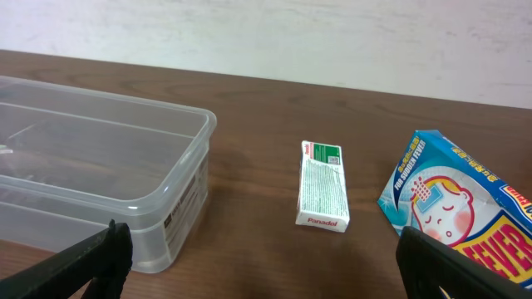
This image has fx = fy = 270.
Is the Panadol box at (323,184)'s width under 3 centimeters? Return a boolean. false
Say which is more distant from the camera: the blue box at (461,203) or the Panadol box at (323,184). Panadol box
